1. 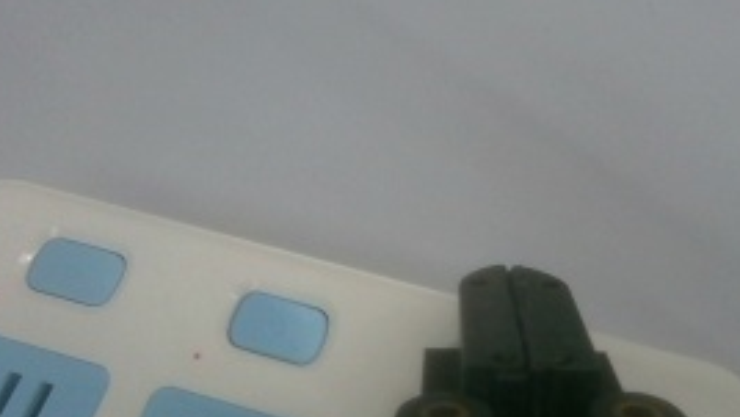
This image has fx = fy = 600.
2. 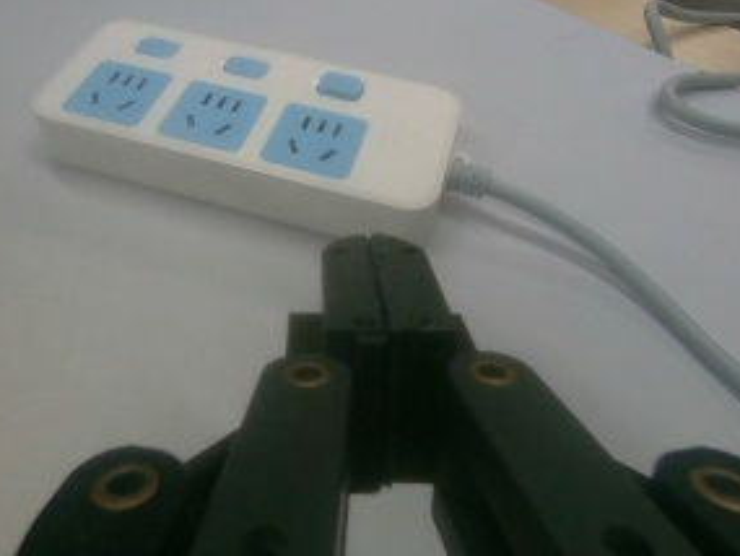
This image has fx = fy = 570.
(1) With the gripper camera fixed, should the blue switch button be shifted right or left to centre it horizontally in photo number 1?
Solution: right
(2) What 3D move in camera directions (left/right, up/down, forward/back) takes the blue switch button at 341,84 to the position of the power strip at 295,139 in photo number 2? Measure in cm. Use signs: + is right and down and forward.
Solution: -1.9, 2.6, -1.7
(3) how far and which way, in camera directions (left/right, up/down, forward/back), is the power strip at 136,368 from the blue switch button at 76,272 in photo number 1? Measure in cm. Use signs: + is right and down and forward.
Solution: 1.6, 1.8, -0.7
